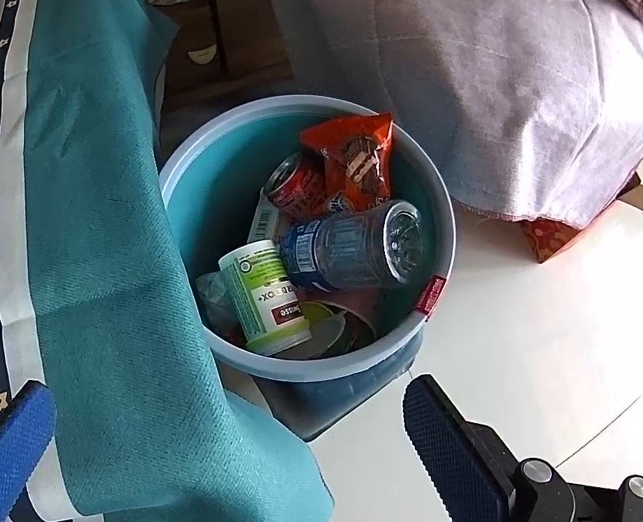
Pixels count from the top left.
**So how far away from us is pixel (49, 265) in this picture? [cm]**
22.6 cm

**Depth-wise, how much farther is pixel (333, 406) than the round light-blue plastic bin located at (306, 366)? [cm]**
29.0 cm

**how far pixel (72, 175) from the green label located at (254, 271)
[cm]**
16.0 cm

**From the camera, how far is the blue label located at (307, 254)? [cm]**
34.3 cm

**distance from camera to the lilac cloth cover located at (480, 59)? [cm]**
34.9 cm

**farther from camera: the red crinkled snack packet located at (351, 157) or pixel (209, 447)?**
The red crinkled snack packet located at (351, 157)

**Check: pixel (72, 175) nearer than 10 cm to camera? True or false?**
False

